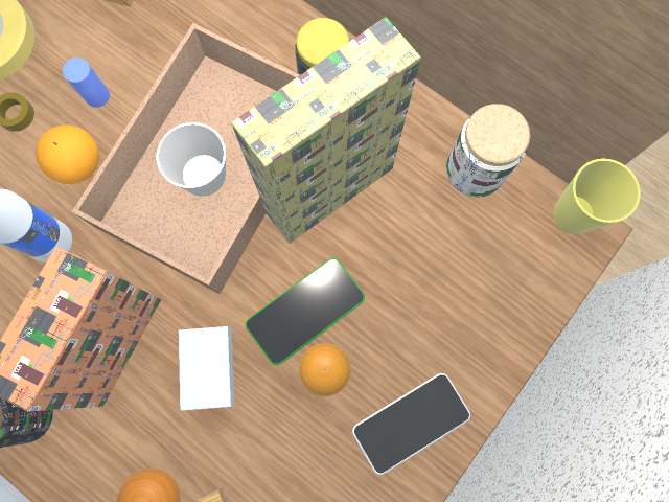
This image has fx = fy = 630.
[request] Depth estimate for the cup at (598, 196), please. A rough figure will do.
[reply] around 33in
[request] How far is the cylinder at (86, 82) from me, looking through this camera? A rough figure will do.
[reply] around 33in
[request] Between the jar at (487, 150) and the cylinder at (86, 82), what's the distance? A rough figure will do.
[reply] around 21in
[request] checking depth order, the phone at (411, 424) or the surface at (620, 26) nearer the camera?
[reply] the phone at (411, 424)
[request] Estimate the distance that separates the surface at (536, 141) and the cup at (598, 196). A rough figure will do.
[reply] around 27in
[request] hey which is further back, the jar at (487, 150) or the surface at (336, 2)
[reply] the surface at (336, 2)
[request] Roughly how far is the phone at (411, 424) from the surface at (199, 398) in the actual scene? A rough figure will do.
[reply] around 11in
